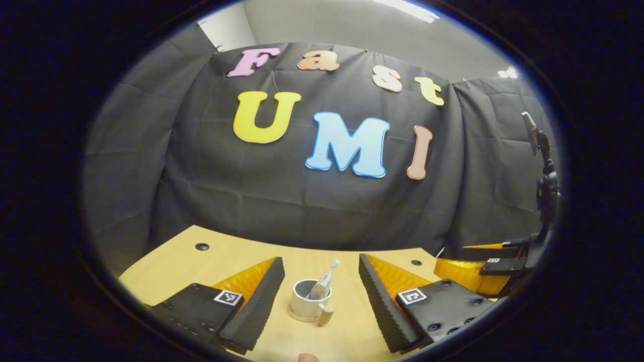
the counter at pixel 201,266-to-spot at pixel 326,156 depth gap: 458 millimetres
true distance the counter at pixel 201,266 to the spot at pixel 288,131: 761 millimetres
the spot at pixel 339,163 camera range: 772 millimetres
the spot at pixel 288,131 range from camera: 757 millimetres
measured distance the spot at pixel 454,200 to the spot at pixel 202,129: 1686 millimetres
